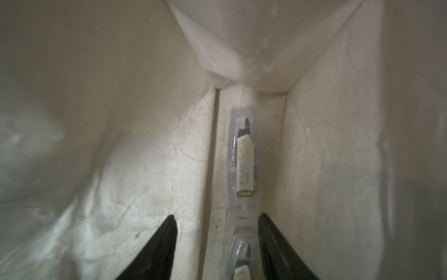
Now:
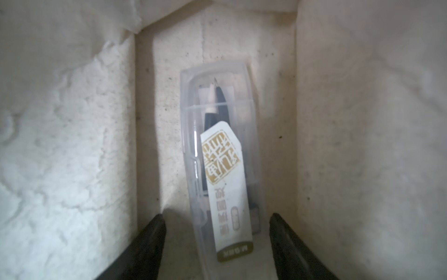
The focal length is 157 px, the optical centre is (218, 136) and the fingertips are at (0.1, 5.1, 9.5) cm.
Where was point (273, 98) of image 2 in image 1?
[271, 127]
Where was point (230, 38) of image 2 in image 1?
[254, 96]
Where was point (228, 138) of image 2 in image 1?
[249, 142]
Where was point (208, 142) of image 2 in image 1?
[240, 142]
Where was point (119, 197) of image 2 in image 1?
[206, 158]
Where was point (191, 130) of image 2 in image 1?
[233, 135]
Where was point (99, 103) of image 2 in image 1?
[203, 118]
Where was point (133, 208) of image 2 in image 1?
[209, 165]
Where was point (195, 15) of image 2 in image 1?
[239, 83]
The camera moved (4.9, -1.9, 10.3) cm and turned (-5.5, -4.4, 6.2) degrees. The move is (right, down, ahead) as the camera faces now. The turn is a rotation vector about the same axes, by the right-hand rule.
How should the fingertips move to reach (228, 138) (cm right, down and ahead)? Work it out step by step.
In image 1: (249, 142)
Lens distortion: small
With the camera's turn undone = (249, 142) rotated by (5.5, 4.4, -6.2) degrees = (261, 123)
Parallax in x = 261 - 228 = 33 px
Pixels from centre = 261 - 218 = 43 px
Depth = (focal length · move right - pixels from centre · move ahead) / parallax = (157 · 4.9 - 43 · 10.3) / 33 = (769.3 - 442.9) / 33 = 326.4 / 33 = 9.9 cm
Right of the camera = (x - centre x) · depth / focal length = (228 - 218) · 9.9 / 157 = 0.6 cm
Down from the camera = (y - centre y) · depth / focal length = (138 - 136) · 9.9 / 157 = 0.1 cm
From the fingertips = (right, down, depth) - fingertips = (0.6, 0.1, 9.9) - (0.1, 5.1, 9.5) = (0.5, -5.0, 0.4) cm
Would closing now pinch that exact spot? no
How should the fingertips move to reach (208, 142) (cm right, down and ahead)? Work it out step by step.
In image 1: (240, 142)
Lens distortion: small
With the camera's turn undone = (240, 142) rotated by (5.5, 4.4, -6.2) degrees = (252, 124)
Parallax in x = 252 - 208 = 44 px
Pixels from centre = 252 - 218 = 34 px
Depth = (focal length · move right - pixels from centre · move ahead) / parallax = (157 · 4.9 - 34 · 10.3) / 44 = (769.3 - 350.2) / 44 = 419.1 / 44 = 9.5 cm
Right of the camera = (x - centre x) · depth / focal length = (208 - 218) · 9.5 / 157 = -0.6 cm
Down from the camera = (y - centre y) · depth / focal length = (142 - 136) · 9.5 / 157 = 0.4 cm
From the fingertips = (right, down, depth) - fingertips = (-0.6, 0.4, 9.5) - (0.1, 5.1, 9.5) = (-0.7, -4.7, 0.0) cm
Would closing now pinch that exact spot? no
